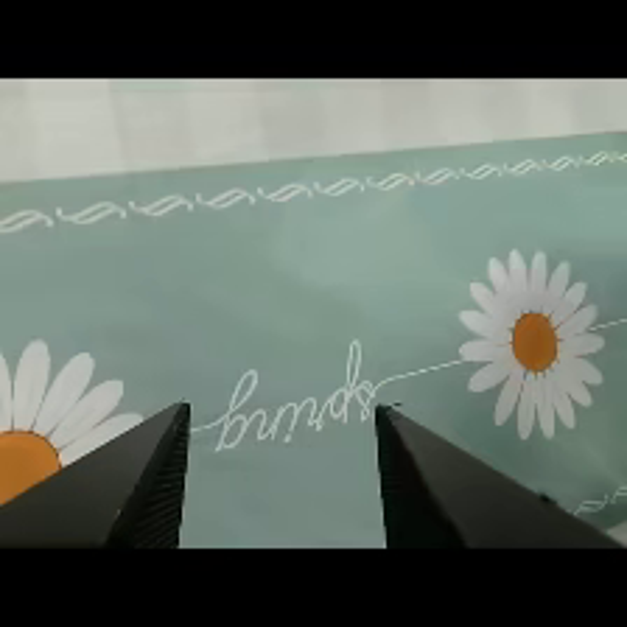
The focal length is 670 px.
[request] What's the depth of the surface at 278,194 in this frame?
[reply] About 36.4 cm.
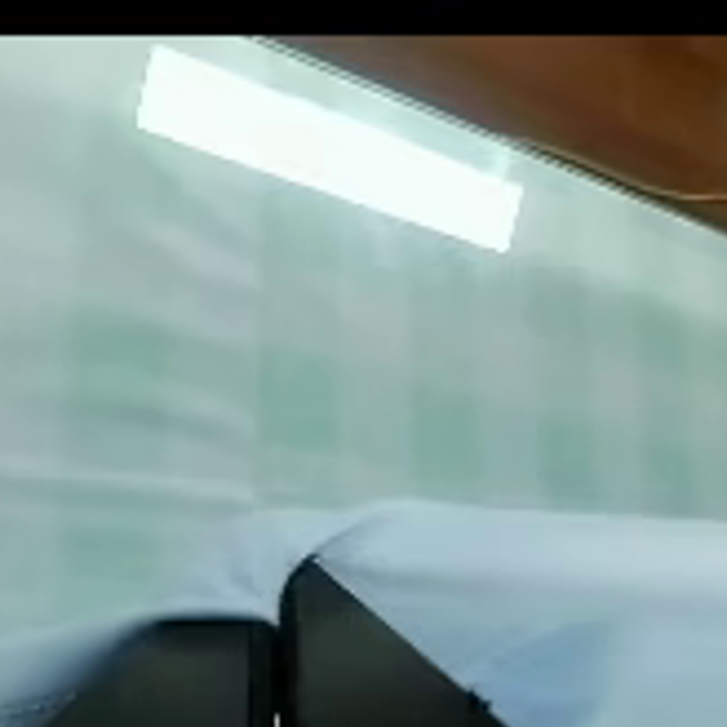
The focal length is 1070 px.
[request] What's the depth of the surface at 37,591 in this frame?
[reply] About 34.1 cm.
